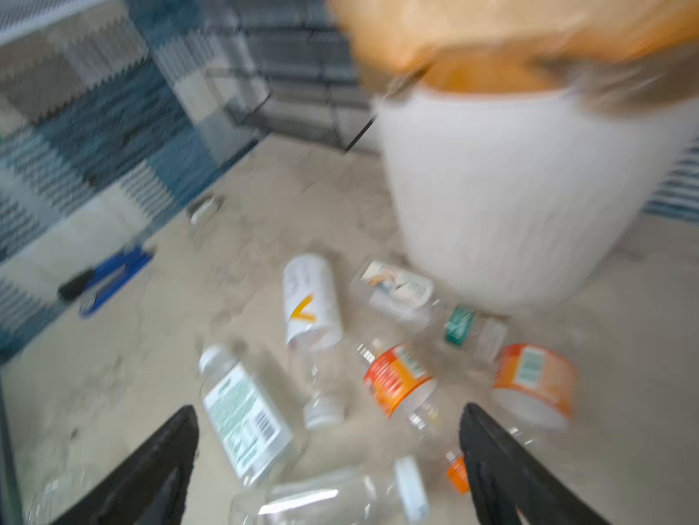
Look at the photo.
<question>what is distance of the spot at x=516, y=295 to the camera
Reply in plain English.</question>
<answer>The depth is 31.0 centimeters.</answer>
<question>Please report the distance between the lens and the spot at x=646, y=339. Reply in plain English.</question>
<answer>30.5 centimeters or so.</answer>
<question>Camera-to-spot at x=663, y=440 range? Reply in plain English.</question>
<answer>It's roughly 25.9 centimeters from the lens.</answer>
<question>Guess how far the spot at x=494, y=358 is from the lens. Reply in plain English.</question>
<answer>Approximately 29.2 centimeters.</answer>
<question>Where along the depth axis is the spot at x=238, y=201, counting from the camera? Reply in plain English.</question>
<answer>I'd say 60.4 centimeters.</answer>
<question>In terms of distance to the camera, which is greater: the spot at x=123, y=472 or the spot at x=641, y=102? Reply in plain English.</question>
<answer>The farther one is the spot at x=641, y=102.</answer>
